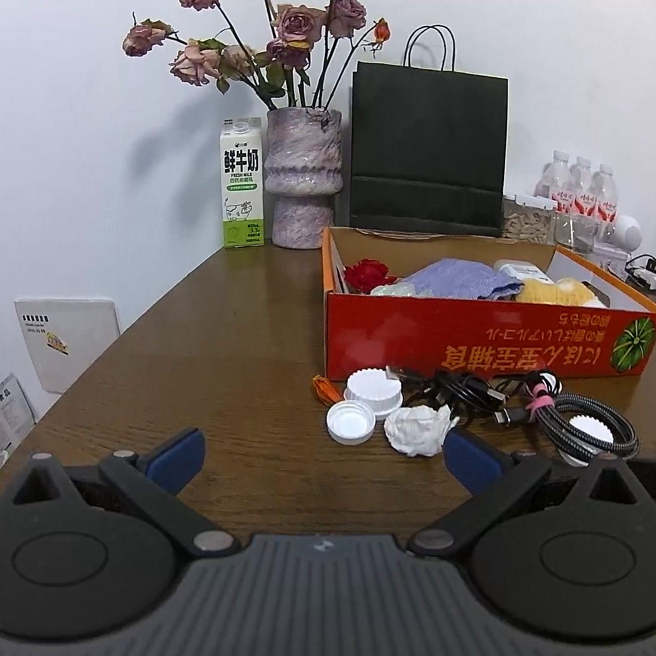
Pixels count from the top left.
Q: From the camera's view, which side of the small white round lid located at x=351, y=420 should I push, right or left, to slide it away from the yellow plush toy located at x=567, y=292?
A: right
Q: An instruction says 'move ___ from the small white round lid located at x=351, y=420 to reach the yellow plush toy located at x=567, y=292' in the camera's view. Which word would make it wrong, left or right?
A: left
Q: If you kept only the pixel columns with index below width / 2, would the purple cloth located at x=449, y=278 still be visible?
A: no
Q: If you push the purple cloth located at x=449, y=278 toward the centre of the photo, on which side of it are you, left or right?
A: right
